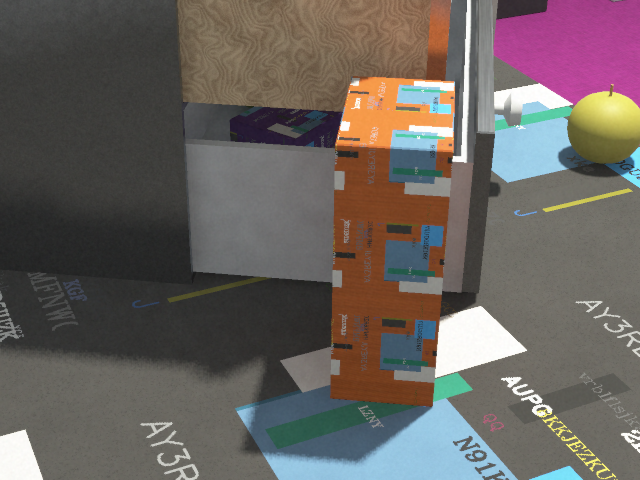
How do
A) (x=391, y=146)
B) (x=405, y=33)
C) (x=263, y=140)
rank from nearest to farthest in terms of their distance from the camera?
(x=391, y=146)
(x=405, y=33)
(x=263, y=140)

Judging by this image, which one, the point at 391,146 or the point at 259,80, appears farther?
the point at 259,80

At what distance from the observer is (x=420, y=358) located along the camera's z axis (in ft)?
2.125

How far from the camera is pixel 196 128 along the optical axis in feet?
3.095

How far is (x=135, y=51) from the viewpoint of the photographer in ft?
2.274

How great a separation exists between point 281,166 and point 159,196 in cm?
8.7

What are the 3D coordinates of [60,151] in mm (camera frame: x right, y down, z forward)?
(-175, -60, 738)

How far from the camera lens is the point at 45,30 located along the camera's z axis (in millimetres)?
694

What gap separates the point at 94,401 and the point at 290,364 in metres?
0.125

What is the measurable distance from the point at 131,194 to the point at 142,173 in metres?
0.019

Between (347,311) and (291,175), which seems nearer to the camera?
(347,311)

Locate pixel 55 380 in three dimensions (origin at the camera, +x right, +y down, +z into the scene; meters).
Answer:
(-0.166, 0.088, 0.685)

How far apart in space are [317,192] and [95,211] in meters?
0.156

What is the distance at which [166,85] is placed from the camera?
703 mm

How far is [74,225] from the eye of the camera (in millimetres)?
767

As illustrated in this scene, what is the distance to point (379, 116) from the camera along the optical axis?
0.613m

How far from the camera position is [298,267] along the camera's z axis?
0.772m
